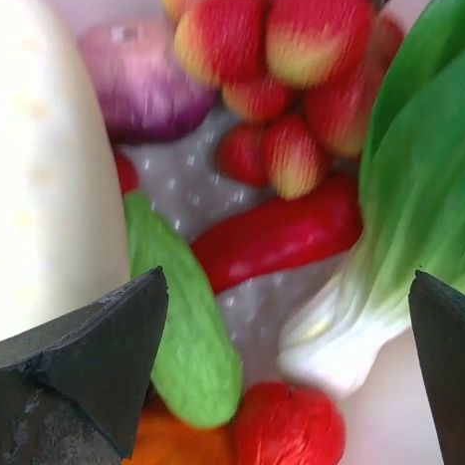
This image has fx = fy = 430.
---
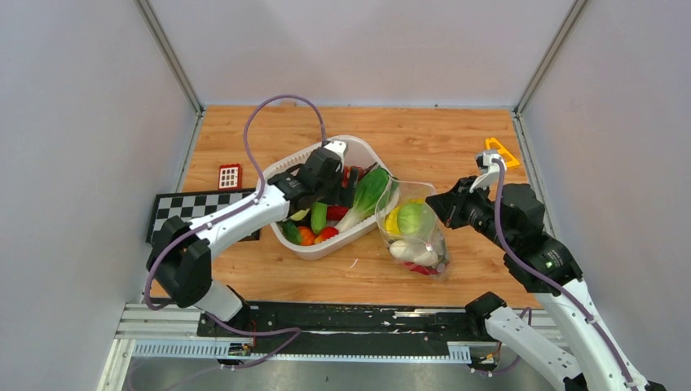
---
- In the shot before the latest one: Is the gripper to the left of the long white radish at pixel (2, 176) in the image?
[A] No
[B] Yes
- [A] No
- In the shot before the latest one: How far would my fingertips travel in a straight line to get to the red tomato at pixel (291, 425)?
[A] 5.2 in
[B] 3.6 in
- [B] 3.6 in
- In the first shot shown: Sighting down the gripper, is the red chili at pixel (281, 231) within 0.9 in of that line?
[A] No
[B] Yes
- [A] No
